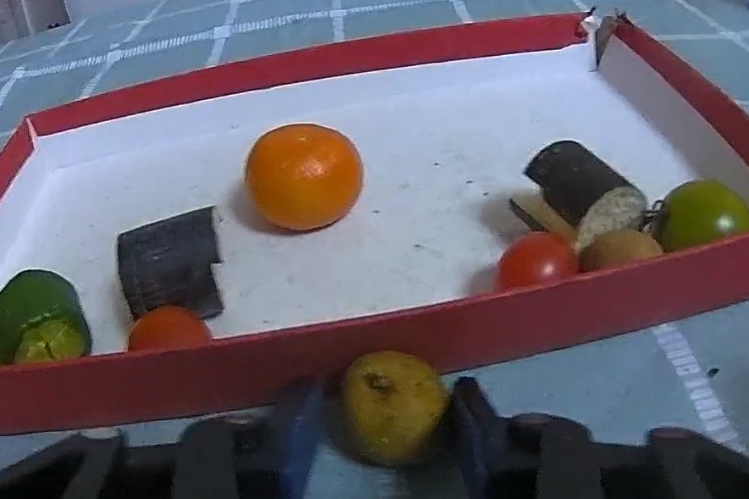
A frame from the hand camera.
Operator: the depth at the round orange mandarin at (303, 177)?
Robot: about 22.0 centimeters
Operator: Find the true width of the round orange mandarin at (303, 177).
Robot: about 4.3 centimeters
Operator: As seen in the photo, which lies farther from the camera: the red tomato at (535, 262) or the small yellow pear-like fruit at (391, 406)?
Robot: the red tomato
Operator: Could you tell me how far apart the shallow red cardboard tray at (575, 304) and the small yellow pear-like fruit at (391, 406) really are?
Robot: about 6.0 centimeters
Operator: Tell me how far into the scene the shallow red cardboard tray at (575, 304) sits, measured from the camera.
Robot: about 16.4 centimeters
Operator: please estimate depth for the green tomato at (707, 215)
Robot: about 17.8 centimeters
